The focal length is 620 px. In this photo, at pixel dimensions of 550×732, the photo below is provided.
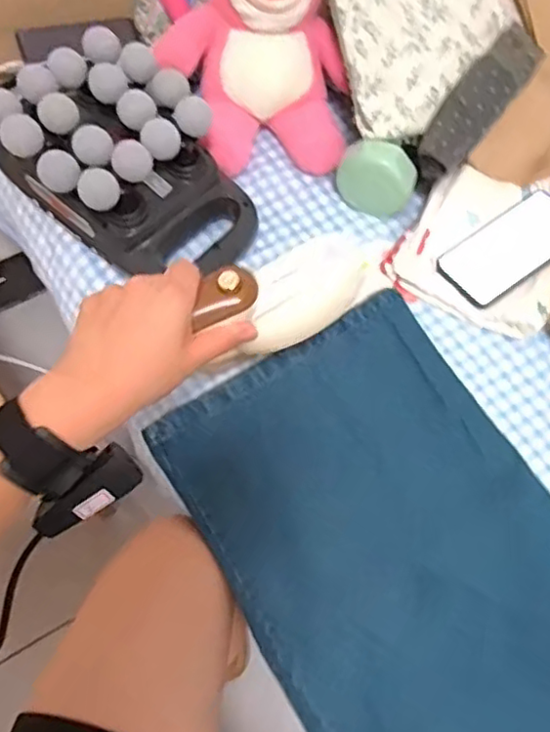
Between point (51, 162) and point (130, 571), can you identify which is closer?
point (130, 571)

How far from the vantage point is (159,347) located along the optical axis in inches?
16.29

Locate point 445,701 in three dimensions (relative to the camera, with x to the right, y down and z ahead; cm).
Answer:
(14.4, 28.4, 48.1)

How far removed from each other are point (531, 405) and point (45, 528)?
462 millimetres

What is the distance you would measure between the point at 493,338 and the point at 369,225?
0.19 m

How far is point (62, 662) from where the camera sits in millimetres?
499

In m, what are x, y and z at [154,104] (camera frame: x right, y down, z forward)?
(-0.112, -0.247, 0.650)

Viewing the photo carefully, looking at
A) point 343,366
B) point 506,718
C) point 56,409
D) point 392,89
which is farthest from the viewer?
point 392,89

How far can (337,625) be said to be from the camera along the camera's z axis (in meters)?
0.51

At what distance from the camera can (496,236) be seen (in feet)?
2.22

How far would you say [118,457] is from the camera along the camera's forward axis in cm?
41.5

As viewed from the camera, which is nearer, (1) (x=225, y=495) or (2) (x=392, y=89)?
(1) (x=225, y=495)

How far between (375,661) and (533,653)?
136mm

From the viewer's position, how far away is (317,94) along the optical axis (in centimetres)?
72.8

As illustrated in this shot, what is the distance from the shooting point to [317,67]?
72.5 centimetres

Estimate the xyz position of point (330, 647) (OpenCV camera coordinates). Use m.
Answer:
(0.048, 0.244, 0.506)

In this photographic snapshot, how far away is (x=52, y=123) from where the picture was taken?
631 millimetres

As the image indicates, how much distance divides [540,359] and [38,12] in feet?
2.21

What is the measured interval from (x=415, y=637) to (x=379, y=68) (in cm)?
56.2

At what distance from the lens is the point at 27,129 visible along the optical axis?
625mm

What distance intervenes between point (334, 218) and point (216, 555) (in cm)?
40.0

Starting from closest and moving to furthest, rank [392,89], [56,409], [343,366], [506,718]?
[56,409], [506,718], [343,366], [392,89]

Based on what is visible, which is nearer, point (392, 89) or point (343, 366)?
point (343, 366)
